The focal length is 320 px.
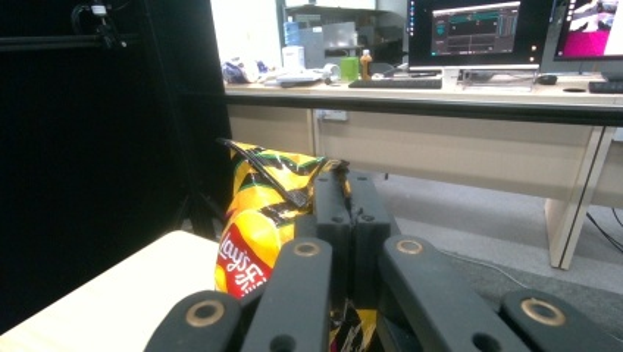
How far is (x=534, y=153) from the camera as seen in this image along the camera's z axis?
4.138 ft

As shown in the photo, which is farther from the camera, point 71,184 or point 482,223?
point 482,223

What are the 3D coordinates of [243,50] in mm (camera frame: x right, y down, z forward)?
(-485, -901, 2269)

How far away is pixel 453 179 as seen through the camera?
146.6 centimetres

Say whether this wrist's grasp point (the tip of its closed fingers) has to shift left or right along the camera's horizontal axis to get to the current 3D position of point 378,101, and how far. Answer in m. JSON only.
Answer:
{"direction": "right", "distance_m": 0.197}

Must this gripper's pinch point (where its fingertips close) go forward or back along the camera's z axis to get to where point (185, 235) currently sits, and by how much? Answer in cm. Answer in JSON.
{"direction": "forward", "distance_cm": 54.7}

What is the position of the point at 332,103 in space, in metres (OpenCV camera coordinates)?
(0.071, -0.244, 1.062)

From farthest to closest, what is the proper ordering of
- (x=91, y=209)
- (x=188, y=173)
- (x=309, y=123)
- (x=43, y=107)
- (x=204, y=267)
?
(x=309, y=123), (x=188, y=173), (x=91, y=209), (x=43, y=107), (x=204, y=267)

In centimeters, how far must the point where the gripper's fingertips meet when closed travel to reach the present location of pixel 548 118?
92.3

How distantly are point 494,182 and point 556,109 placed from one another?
65.2 cm

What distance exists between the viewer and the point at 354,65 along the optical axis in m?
1.66

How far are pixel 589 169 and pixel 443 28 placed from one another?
894 millimetres

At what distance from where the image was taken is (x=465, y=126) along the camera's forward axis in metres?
1.35

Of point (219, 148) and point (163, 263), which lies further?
point (219, 148)

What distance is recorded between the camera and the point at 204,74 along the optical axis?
129.6cm

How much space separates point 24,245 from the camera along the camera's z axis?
1.06 metres

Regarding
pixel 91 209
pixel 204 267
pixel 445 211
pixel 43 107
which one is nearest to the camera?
pixel 204 267

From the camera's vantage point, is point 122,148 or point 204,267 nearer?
point 204,267

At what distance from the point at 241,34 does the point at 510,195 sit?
2110 millimetres

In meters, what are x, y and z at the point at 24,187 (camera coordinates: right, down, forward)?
(-0.945, 0.033, 1.043)

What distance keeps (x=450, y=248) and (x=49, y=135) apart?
1.72 metres

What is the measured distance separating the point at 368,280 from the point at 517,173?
4.924 ft

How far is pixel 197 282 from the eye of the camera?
52.9 centimetres

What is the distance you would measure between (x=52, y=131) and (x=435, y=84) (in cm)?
148.4

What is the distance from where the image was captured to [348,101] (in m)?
1.03

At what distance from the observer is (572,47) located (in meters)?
1.32

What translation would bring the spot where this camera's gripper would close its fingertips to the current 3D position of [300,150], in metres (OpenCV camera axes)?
(-0.070, -0.155, 1.677)
